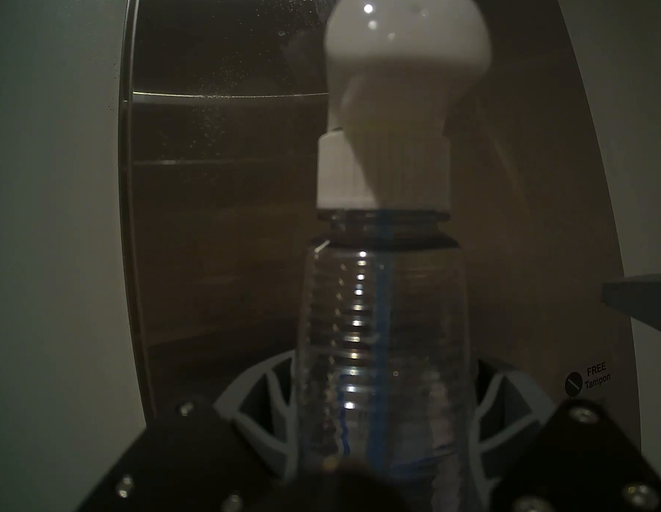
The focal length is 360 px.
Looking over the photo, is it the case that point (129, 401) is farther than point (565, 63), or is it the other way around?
point (565, 63)

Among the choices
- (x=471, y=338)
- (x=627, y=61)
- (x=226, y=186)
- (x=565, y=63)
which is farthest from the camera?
(x=627, y=61)

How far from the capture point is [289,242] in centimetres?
17.6

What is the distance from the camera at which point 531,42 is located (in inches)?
8.88

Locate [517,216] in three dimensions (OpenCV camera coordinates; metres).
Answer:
(0.115, -0.024, 0.206)

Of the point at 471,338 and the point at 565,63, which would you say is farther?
the point at 565,63

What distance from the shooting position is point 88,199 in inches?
8.24

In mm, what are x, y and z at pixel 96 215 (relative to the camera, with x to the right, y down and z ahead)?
(-137, -23, 210)

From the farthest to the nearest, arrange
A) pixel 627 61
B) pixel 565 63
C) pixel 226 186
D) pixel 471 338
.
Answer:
pixel 627 61 → pixel 565 63 → pixel 471 338 → pixel 226 186

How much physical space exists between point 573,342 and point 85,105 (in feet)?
1.125

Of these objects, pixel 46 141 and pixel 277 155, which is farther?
pixel 46 141

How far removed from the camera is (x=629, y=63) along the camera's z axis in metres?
0.340

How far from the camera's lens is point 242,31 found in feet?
0.591

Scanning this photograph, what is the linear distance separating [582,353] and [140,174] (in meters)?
0.274

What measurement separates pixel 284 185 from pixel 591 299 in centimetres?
21.2

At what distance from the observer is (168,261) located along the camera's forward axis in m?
0.163

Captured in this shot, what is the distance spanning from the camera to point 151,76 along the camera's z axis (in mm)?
168

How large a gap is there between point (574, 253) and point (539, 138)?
3.21 inches

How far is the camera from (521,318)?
20.0 cm

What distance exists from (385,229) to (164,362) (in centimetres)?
12.7

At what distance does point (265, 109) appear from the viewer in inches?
7.05

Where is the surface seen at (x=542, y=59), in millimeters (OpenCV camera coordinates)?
(151, -144, 226)

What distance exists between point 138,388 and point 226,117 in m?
0.157
